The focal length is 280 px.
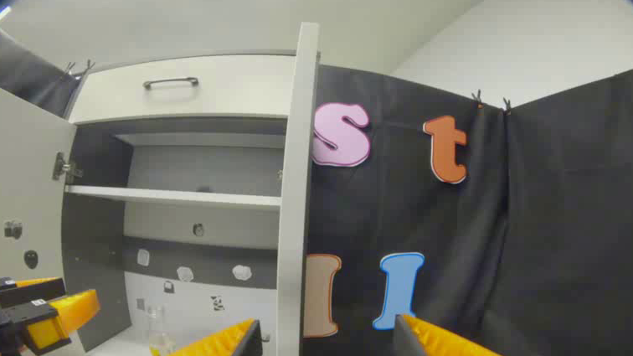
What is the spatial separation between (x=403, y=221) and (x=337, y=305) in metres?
0.360

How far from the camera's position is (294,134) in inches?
7.06

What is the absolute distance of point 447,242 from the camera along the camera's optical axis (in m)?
0.777

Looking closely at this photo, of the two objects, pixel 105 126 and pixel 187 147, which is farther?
pixel 187 147

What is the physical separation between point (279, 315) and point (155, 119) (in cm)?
45.2

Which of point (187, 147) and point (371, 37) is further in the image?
point (371, 37)

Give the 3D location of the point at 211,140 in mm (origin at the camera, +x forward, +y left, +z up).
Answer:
(614, 253, 108)

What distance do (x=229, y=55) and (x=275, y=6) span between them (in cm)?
145.7

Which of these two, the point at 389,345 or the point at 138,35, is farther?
the point at 138,35

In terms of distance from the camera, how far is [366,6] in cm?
143.9

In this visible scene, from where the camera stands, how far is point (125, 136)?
569 mm

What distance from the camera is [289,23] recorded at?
1634 mm

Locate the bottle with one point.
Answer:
(158,332)

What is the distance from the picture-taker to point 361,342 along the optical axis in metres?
0.730

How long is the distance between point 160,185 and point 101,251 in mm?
268

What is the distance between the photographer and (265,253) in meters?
0.672

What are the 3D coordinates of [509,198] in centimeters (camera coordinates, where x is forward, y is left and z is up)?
(78.9, -69.4, -6.0)

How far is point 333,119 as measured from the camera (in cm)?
82.3
